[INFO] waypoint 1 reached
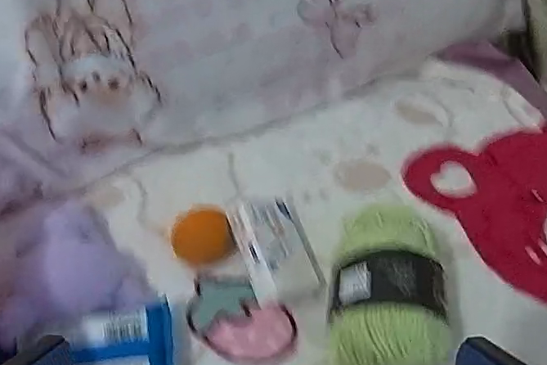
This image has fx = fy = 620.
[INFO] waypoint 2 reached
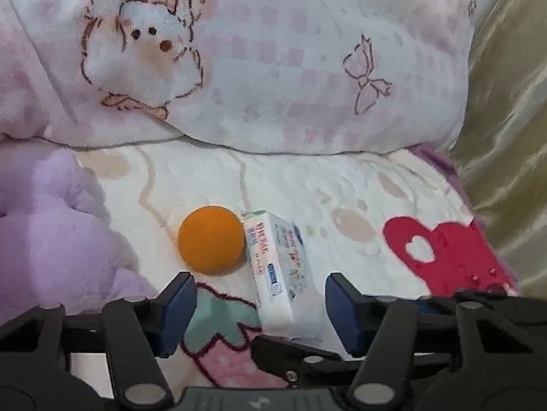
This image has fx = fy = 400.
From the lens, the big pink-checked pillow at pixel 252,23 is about 27.8 cm away.
